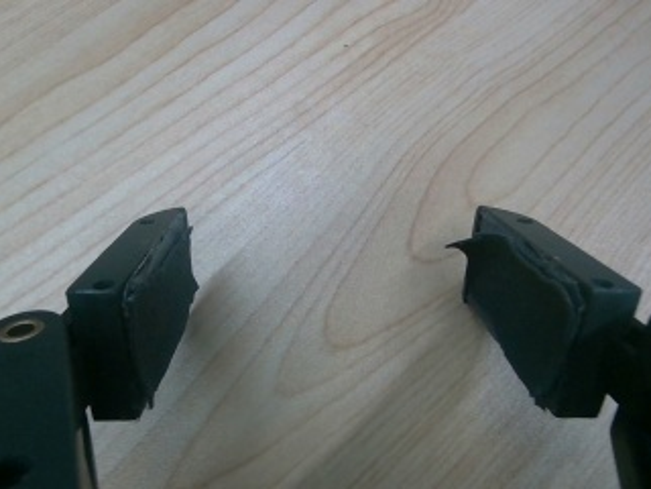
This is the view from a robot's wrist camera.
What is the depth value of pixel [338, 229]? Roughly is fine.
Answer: roughly 11 centimetres
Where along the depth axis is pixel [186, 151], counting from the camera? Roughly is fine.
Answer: roughly 12 centimetres
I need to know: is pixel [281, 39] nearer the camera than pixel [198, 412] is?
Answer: nope
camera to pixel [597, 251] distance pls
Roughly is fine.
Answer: roughly 11 centimetres
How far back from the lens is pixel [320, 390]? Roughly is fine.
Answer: roughly 10 centimetres
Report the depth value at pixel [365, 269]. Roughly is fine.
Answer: roughly 11 centimetres
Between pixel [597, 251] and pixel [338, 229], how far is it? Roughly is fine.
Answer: roughly 6 centimetres
